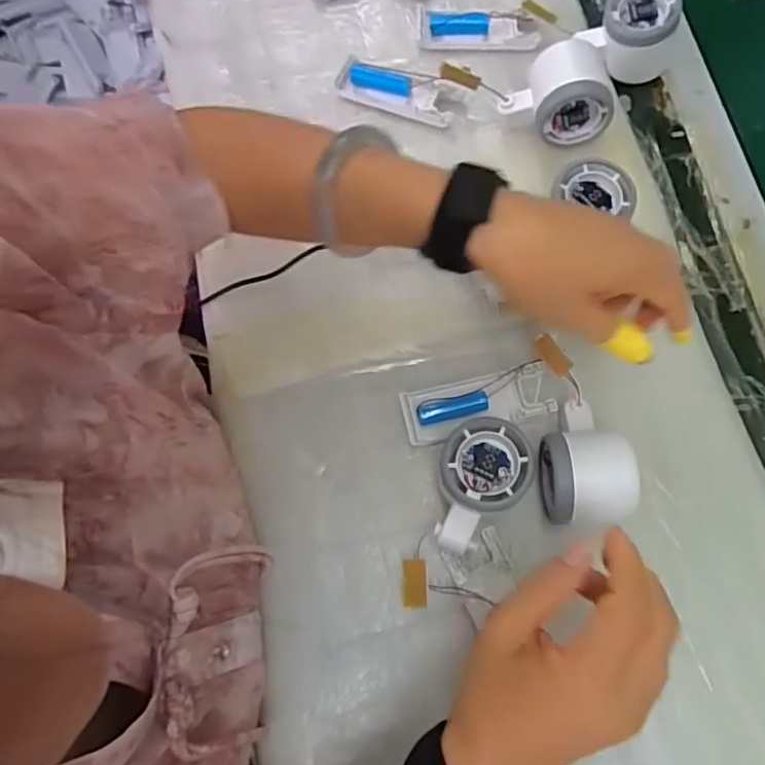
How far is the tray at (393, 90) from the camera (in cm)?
48.9
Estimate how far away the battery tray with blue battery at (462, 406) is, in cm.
41.9
